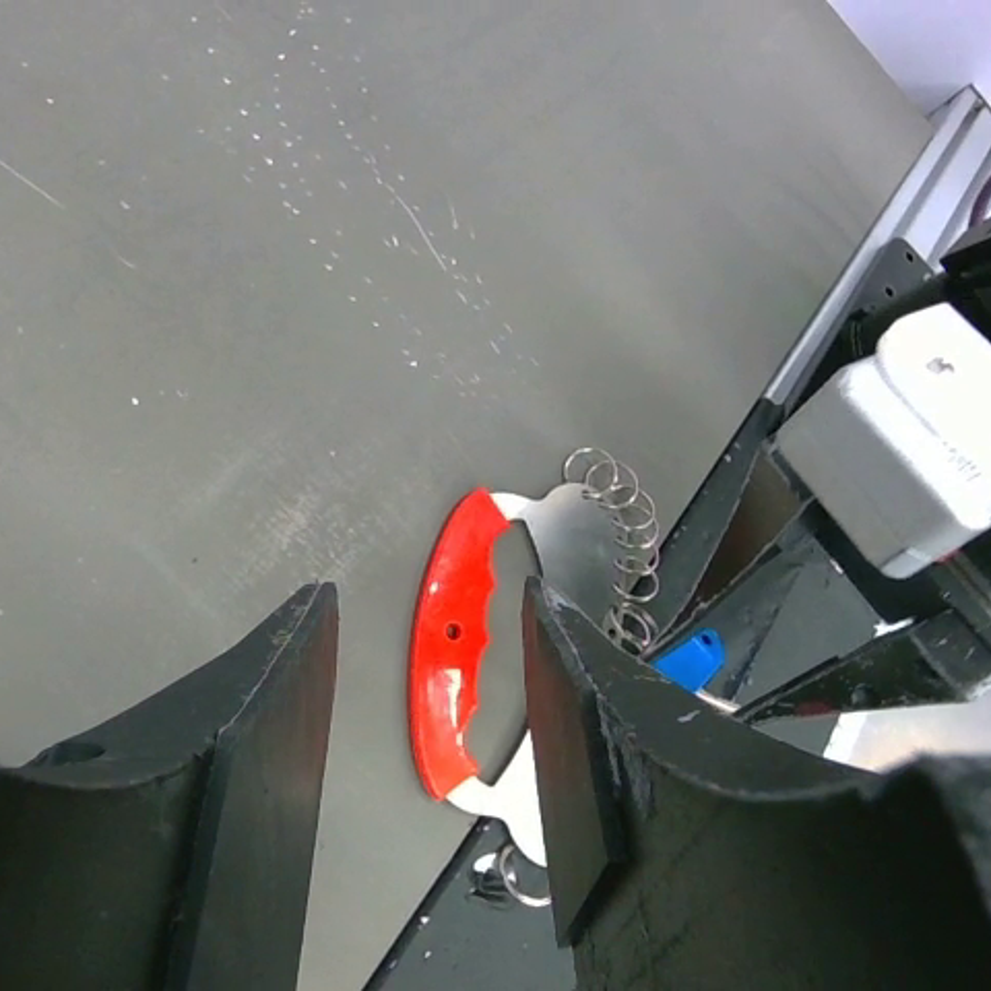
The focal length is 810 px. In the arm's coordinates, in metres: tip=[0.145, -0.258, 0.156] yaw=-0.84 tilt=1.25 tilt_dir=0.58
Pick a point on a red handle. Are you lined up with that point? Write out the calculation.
Red handle: at (449, 638)
Where the gripper would land if lowered straight down: (259, 685)
Gap right in the image ≈ 0.069 m
Gap up in the image ≈ 0.020 m
Image right, in the arm's axes = (cos(yaw), sin(yaw)) = (cos(-0.84), sin(-0.84)) = (0.667, -0.745)
Image up, in the arm's axes = (-sin(yaw), cos(yaw)) = (0.745, 0.667)
Move = gap right × image right + gap up × image up = 0.069 × (0.667, -0.745) + 0.020 × (0.745, 0.667) = (0.061, -0.038) m
Goal = tip + move = (0.145, -0.258) + (0.061, -0.038) = (0.206, -0.296) m
Distance to move = √(0.061² + (-0.038)²) = 0.072 m
Lined up (within 0.02 m)? 0.072 ≥ 0.02, so no
